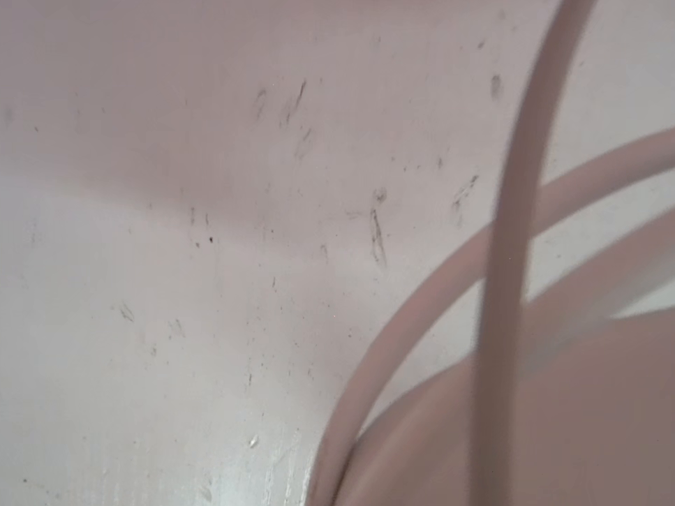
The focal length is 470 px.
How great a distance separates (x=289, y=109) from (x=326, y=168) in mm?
20

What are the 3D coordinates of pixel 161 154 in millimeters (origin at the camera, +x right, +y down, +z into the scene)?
(-56, -28, 149)

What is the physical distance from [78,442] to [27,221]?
2.92 inches

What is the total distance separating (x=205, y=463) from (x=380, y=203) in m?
0.103

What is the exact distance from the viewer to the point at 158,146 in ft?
0.487

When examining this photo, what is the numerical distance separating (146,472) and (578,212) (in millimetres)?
166

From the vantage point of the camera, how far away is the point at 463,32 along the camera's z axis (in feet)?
0.472

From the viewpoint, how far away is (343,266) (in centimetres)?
15.1

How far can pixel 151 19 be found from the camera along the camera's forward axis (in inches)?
5.70

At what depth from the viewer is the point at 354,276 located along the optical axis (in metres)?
0.151

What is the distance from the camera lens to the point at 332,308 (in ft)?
0.499

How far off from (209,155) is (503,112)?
0.295 feet

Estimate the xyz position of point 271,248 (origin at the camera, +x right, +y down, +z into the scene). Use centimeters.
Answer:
(-2.2, -0.1, 15.1)

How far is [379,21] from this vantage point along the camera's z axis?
5.66 inches

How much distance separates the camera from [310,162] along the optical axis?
0.148 metres

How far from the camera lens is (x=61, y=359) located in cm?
15.6

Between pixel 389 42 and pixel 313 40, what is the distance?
22mm

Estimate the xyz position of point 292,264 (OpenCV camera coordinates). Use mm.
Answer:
(-15, 4, 151)
